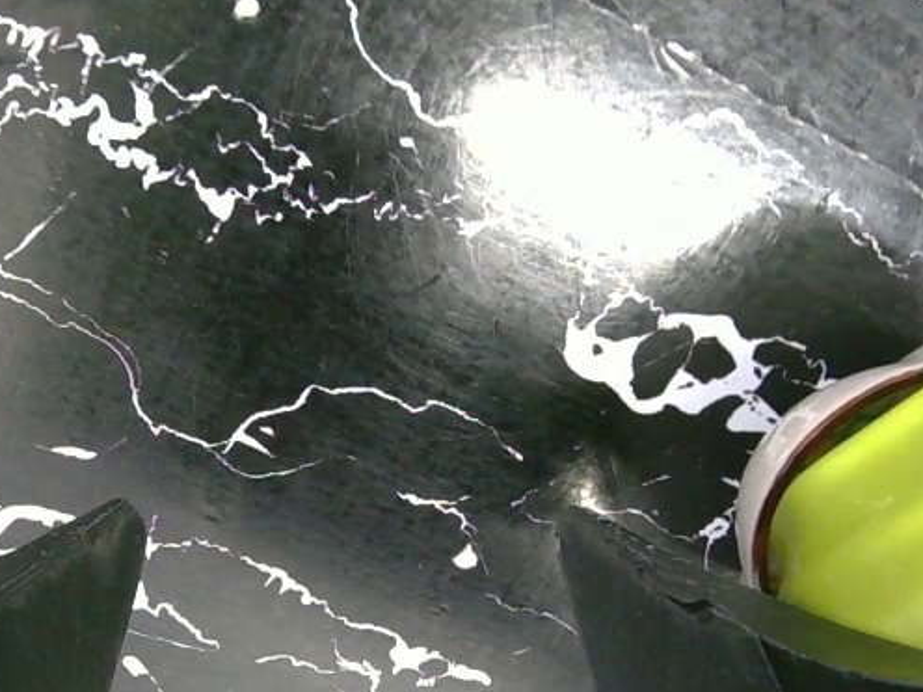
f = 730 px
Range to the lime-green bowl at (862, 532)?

8.8 cm

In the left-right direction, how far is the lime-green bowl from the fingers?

6.3 cm to the right

